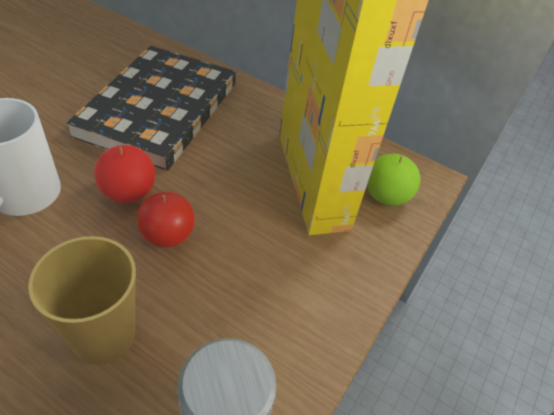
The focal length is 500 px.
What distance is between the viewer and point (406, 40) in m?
0.428

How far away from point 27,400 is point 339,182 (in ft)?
1.224

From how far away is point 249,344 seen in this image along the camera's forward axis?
39.6 cm

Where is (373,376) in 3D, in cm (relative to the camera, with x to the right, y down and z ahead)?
(23.8, 42.0, 124.0)

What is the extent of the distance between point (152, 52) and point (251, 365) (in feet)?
1.932

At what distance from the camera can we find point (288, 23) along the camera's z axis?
1.044 meters

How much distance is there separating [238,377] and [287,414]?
0.398 feet

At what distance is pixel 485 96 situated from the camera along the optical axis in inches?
35.66

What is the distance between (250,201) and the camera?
25.30 inches

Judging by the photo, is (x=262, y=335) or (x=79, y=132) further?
(x=79, y=132)

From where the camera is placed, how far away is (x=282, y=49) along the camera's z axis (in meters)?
1.095

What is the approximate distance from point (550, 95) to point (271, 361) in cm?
213.2

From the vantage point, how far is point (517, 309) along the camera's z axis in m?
1.414

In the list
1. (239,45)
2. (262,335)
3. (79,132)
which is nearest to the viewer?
(262,335)

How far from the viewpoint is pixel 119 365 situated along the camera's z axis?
1.590 feet

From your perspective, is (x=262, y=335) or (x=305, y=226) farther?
(x=305, y=226)

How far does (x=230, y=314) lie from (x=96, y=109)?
1.193 feet

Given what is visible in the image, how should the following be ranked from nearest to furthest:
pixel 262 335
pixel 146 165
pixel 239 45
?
1. pixel 262 335
2. pixel 146 165
3. pixel 239 45

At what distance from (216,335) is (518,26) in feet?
2.240

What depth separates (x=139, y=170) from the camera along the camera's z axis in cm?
58.3

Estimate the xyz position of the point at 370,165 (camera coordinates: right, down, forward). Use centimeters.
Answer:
(10.1, -4.6, 53.9)

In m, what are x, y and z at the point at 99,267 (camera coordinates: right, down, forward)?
(-0.169, 0.057, 0.473)
